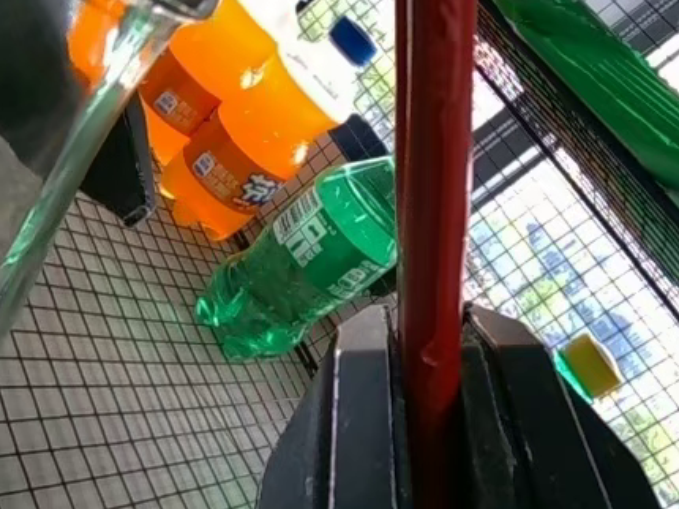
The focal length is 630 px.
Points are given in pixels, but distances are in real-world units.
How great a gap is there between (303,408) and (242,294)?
26.3 cm

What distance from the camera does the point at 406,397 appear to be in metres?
0.069

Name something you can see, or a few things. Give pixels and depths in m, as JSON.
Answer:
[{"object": "green bottle", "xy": [308, 260], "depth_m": 0.314}]

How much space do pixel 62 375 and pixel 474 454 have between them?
0.723 ft

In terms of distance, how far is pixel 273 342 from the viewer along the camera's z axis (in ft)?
1.115

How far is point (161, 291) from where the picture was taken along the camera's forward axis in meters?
0.339

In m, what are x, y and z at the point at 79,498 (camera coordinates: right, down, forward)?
(-0.090, 0.085, 0.217)

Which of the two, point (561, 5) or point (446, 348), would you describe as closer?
point (446, 348)

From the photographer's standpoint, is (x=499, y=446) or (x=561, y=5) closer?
(x=499, y=446)

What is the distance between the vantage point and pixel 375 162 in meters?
0.325

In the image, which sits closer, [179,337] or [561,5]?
[561,5]

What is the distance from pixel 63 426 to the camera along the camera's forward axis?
231 millimetres

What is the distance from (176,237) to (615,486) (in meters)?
0.347

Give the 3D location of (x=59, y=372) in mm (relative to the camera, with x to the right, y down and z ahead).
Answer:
(-109, 46, 244)

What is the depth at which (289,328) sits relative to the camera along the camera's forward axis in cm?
33.3

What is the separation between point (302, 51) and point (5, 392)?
23.7 centimetres

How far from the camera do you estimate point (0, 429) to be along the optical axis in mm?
210

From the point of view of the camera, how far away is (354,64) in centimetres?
35.3
